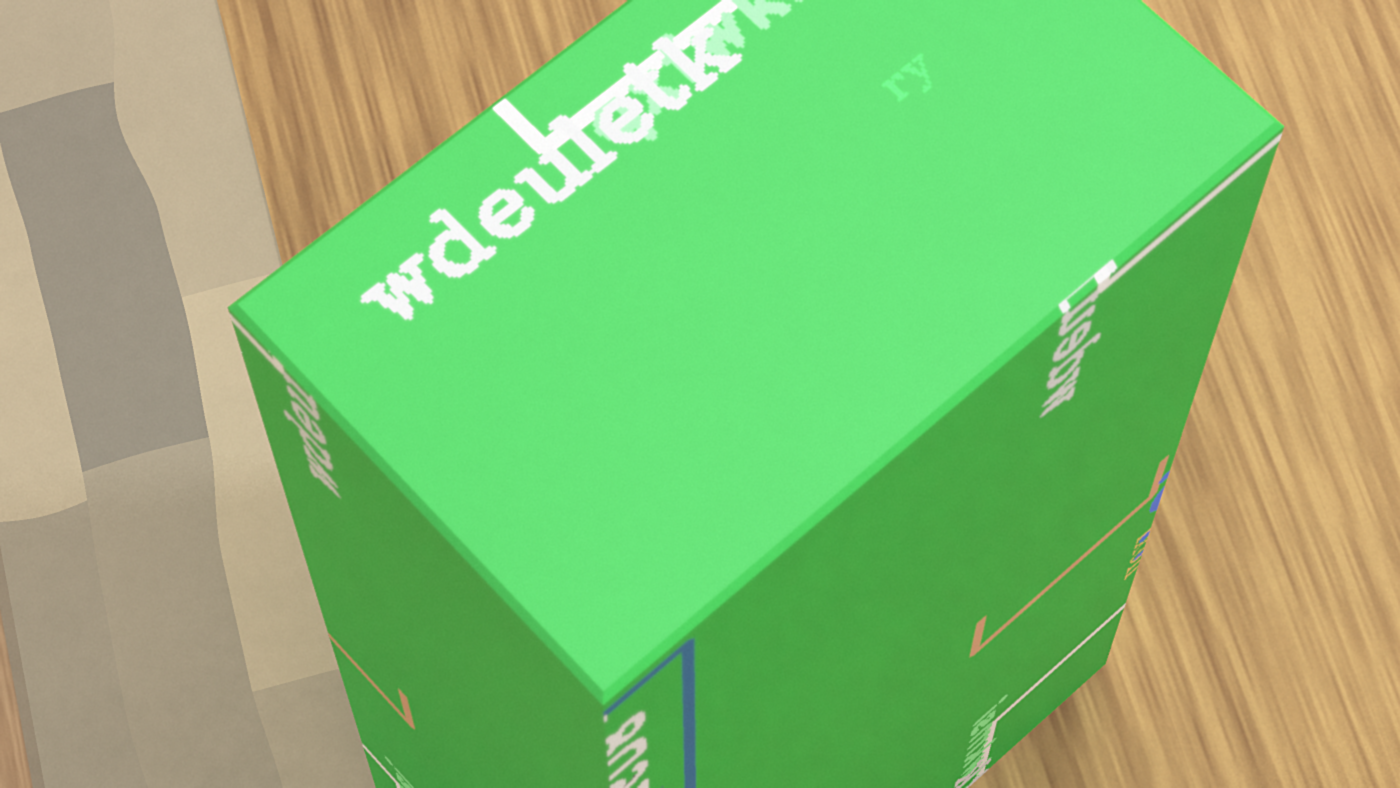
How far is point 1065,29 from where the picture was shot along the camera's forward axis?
1.063 feet

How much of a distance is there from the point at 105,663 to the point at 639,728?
0.177 metres

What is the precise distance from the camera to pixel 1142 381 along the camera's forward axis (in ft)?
1.163

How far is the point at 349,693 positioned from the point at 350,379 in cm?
11.4

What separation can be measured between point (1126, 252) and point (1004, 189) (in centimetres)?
1.4

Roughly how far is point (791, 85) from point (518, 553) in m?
0.058

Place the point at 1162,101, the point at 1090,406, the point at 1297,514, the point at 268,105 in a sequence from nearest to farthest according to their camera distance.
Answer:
the point at 1162,101 → the point at 1090,406 → the point at 1297,514 → the point at 268,105

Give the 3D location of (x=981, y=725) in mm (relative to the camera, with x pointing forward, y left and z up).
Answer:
(430, -39, -46)

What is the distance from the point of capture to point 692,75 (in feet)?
1.056

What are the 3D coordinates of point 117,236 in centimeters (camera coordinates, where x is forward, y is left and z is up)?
(49.6, 9.2, 2.5)

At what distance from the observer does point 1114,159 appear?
0.317 meters

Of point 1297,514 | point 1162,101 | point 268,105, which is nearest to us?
point 1162,101

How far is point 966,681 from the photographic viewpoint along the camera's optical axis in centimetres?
40.2

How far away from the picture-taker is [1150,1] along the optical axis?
1.685 feet

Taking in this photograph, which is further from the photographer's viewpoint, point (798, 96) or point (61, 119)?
point (61, 119)

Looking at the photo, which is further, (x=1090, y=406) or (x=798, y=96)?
(x=1090, y=406)

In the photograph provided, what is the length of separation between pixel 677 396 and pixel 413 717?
0.093 meters

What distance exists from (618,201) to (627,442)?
0.027 m

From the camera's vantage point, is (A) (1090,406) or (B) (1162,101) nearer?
(B) (1162,101)

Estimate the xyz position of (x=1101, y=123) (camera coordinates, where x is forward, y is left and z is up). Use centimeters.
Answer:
(31.9, -4.1, 2.8)

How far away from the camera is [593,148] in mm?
318

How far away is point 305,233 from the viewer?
496 millimetres

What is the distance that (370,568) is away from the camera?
0.342 meters
